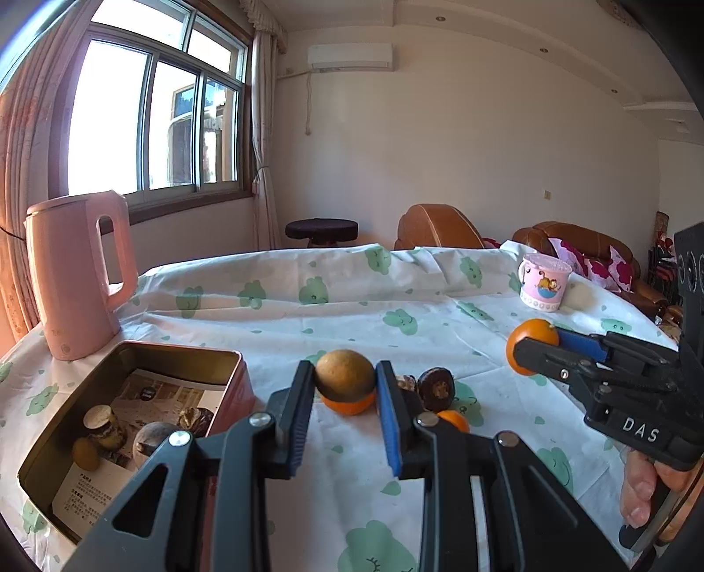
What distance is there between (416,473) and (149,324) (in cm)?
39.0

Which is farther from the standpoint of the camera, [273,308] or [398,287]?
[398,287]

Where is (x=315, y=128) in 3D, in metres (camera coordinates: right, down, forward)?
(-0.273, -1.632, 2.152)

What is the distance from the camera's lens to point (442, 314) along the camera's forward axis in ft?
1.217

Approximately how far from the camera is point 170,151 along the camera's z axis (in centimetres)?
120.9

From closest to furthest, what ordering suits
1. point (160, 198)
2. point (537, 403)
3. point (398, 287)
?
point (537, 403) < point (398, 287) < point (160, 198)

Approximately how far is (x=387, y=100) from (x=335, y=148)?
70.5cm

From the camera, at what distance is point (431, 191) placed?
2281mm

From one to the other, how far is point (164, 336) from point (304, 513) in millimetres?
283

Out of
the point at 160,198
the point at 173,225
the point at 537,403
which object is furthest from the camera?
the point at 173,225

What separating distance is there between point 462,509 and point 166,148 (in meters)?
1.841

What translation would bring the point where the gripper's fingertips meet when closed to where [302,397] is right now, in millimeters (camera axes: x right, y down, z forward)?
(-15, 0, -37)

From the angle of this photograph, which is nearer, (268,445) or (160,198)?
(268,445)

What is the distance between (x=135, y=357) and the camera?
21.3 centimetres

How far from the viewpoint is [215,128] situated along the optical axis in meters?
1.583

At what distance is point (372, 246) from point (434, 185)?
2.186 meters

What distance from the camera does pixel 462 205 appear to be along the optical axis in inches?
90.03

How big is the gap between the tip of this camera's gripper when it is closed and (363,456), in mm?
89

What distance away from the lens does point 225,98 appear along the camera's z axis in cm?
158.5

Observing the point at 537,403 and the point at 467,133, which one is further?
the point at 467,133

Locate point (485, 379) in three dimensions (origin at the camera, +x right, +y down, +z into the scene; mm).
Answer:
(146, 81, 242)

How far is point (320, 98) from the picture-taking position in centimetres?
202.3

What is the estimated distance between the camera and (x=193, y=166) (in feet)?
4.733

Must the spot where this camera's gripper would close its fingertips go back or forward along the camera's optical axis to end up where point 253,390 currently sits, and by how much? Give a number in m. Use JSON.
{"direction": "forward", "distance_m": 0.100}

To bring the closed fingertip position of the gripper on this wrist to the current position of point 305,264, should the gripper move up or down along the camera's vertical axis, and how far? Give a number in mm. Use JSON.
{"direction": "up", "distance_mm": 93}

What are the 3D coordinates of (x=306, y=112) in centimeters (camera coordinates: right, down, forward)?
(-36.4, -179.7, 209.3)

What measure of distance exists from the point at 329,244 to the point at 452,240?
1.100m
